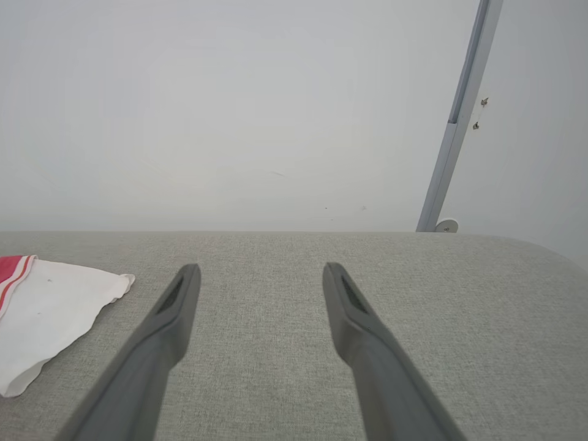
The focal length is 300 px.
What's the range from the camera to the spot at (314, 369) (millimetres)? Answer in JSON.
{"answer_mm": 223}

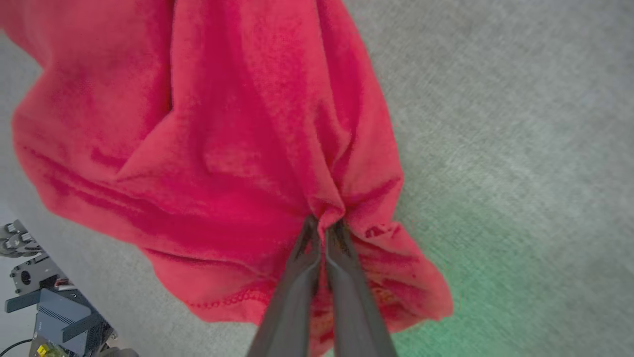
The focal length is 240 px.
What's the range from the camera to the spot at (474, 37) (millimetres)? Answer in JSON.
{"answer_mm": 73}

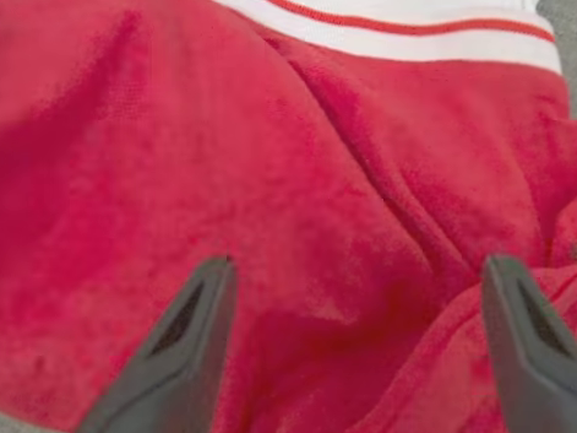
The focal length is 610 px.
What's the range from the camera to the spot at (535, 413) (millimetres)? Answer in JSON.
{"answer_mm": 80}

